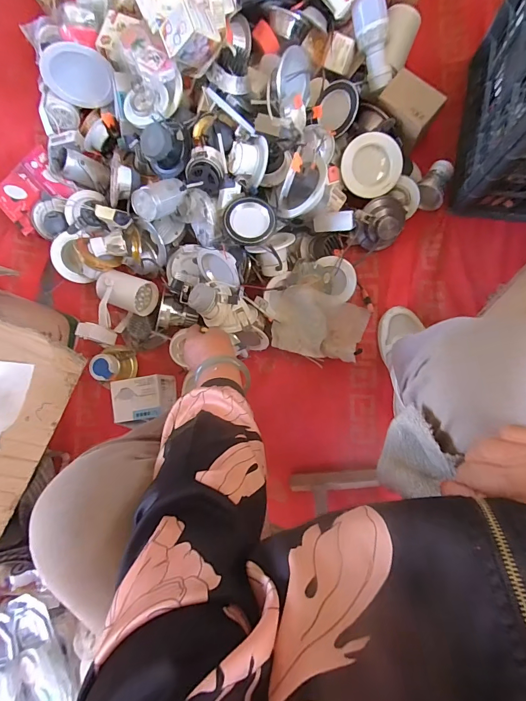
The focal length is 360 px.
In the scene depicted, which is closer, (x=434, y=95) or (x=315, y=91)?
(x=434, y=95)

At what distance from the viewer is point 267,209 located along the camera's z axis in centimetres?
64.3

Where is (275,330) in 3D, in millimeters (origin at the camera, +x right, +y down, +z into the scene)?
(26, -40, 733)

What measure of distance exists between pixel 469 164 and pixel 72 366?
31.63 inches

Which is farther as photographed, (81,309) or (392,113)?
(81,309)

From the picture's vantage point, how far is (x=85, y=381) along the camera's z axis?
0.812 m

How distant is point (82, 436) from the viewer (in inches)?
32.68

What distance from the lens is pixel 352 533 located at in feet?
0.732

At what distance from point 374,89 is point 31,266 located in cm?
83.3

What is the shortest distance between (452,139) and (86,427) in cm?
101.8

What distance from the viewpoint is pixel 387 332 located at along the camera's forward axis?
28.19 inches

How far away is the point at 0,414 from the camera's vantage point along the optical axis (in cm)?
47.1

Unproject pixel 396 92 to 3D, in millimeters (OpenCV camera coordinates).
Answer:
(245, -473, 667)

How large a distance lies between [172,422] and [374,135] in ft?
2.057

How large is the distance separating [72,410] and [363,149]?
2.654 feet

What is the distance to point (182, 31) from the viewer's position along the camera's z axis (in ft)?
1.926

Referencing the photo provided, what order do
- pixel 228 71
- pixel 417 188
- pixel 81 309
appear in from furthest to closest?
pixel 81 309 → pixel 417 188 → pixel 228 71

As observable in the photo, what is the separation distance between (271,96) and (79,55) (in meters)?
0.389

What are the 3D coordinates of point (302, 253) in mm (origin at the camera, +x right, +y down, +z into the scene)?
(81, -201, 756)

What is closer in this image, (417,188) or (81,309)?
(417,188)

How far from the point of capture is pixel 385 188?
701 mm

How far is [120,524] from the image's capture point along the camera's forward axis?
1.034 feet

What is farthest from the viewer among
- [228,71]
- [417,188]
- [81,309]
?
[81,309]
